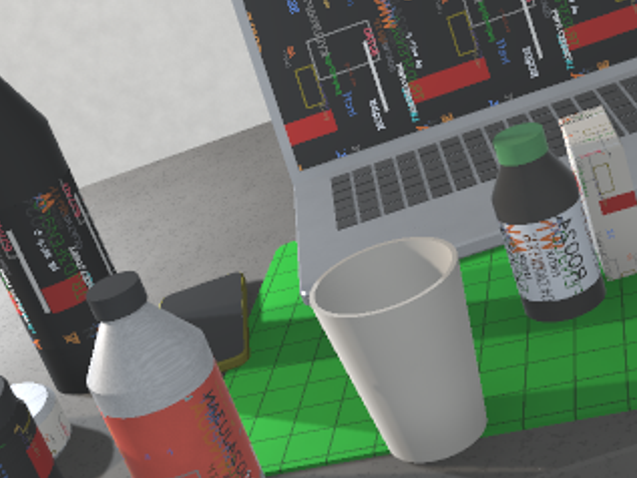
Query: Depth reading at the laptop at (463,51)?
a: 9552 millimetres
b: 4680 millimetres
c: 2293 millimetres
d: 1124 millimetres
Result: d
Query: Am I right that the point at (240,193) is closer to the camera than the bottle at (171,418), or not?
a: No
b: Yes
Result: a
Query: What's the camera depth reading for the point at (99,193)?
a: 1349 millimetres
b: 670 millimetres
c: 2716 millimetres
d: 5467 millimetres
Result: a
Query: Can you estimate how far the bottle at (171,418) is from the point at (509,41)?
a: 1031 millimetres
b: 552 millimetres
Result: b
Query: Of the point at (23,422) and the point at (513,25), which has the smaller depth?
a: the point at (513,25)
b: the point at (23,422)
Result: b
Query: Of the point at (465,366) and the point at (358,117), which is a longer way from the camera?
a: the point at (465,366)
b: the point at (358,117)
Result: b
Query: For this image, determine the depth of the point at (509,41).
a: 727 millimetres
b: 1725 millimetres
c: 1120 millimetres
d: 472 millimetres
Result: c
